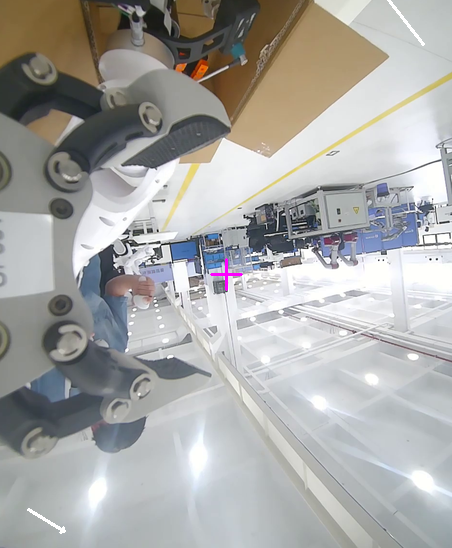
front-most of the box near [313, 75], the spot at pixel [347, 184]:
The box near [313, 75]
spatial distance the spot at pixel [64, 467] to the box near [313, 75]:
4.51 m
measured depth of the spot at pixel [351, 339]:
5.10 m
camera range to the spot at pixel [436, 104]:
1.77 m
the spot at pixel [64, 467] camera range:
2.93 m
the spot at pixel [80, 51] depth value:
0.23 m
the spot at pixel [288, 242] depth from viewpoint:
5.30 m
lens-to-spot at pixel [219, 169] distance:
2.63 m
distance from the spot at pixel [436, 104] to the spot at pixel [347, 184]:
2.18 m
